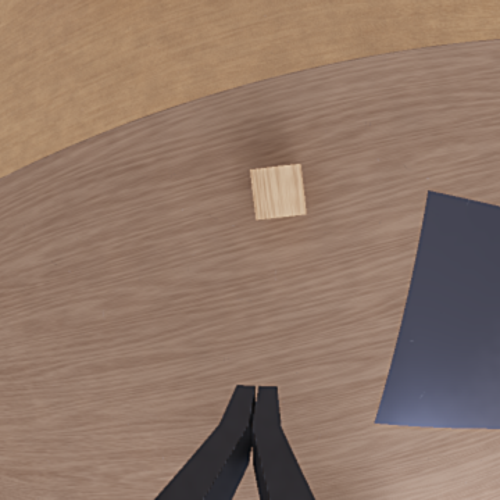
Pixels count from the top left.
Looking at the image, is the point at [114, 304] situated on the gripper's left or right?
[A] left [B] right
[A]
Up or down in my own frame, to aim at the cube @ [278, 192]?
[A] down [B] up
[B]
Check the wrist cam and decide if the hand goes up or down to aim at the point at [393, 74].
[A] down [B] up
[B]
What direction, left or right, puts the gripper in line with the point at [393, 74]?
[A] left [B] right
[B]
